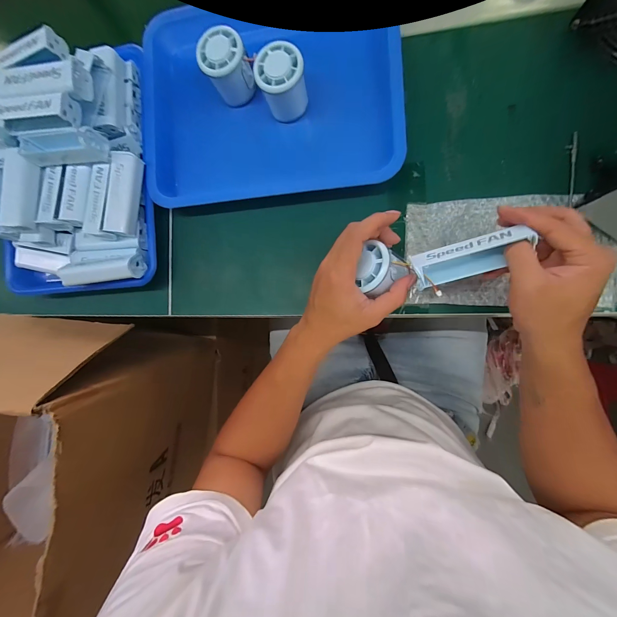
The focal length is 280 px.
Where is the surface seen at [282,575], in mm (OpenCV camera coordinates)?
(-17, 177, 189)

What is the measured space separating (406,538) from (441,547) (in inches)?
0.96

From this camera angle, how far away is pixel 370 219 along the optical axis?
258mm

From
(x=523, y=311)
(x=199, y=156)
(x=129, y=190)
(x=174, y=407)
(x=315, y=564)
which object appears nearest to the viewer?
(x=315, y=564)

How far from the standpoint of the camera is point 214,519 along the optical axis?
0.250 metres

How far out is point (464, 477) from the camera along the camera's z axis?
0.276m

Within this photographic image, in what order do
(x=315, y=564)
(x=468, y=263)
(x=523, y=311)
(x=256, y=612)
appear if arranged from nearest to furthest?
(x=256, y=612) < (x=315, y=564) < (x=523, y=311) < (x=468, y=263)

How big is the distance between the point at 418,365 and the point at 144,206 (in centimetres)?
47.6

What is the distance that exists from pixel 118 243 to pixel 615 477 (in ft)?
2.018

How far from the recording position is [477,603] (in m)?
0.173

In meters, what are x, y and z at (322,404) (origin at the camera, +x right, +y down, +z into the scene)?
(0.022, 0.147, 0.436)

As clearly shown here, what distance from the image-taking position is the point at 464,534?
0.715 feet

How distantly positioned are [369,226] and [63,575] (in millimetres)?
522

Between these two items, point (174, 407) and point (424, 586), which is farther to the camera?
point (174, 407)

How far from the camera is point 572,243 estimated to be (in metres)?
0.233

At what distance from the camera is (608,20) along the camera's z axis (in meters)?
0.298

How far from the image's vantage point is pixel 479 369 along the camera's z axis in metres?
0.506

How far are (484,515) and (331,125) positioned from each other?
1.604 feet

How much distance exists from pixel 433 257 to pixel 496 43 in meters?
0.296

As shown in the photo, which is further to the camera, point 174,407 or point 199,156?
point 174,407

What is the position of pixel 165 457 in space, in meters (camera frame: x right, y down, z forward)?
(-0.260, 0.273, 0.519)

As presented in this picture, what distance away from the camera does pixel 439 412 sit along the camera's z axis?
41.5 centimetres
